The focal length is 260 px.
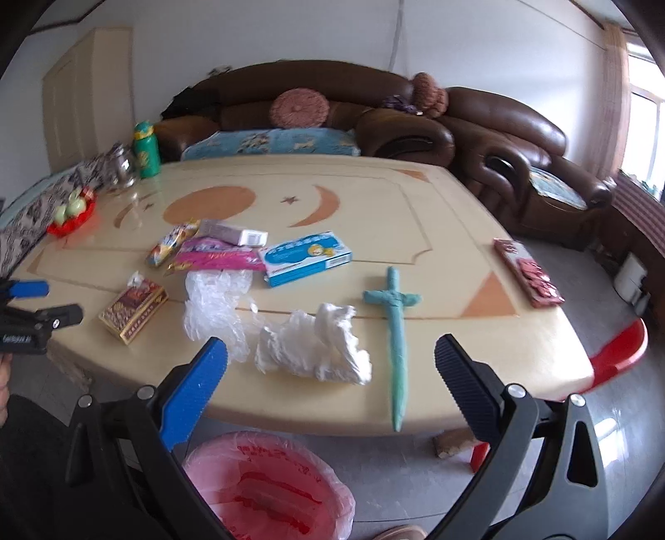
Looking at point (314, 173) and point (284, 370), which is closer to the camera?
point (284, 370)

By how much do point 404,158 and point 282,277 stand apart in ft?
3.484

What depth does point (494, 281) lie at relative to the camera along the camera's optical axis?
331 mm

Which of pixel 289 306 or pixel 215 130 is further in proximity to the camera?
pixel 215 130

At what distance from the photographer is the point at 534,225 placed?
48.22 inches

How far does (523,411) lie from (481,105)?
6.855 feet

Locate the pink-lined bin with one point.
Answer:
[266, 486]

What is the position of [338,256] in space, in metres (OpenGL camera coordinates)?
(0.007, 0.014, -0.327)

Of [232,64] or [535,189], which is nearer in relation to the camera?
[535,189]

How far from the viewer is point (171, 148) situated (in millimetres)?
1125

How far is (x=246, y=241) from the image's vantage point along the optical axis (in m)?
0.326

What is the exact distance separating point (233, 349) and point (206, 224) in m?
0.218

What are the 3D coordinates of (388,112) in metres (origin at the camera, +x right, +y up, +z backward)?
(0.299, 0.828, -1.164)

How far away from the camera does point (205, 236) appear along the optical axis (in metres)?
0.326

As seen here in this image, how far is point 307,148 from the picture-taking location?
1.114m

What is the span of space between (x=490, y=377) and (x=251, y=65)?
218.0cm

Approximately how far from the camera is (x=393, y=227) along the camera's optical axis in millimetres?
435

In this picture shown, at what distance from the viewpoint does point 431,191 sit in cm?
58.8
